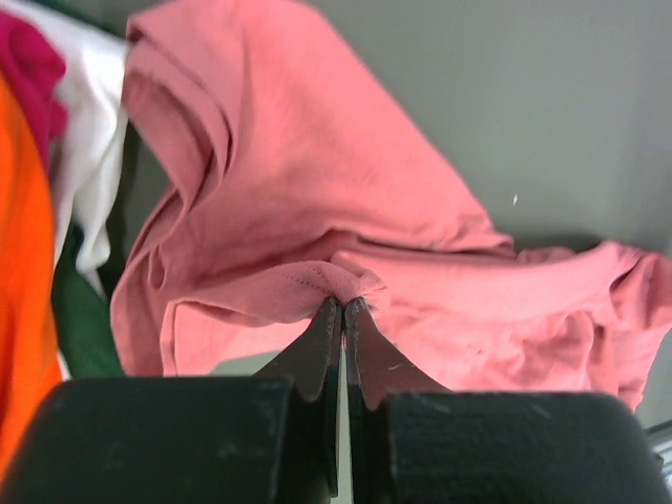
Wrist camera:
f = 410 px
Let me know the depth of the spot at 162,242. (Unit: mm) around 197 mm
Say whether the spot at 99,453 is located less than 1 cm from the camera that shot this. no
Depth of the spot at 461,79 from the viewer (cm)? around 26.4 cm
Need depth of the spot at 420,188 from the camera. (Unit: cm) around 25.4 cm
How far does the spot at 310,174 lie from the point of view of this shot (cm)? around 23.0 cm
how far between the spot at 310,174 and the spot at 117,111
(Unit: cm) around 9.8 cm
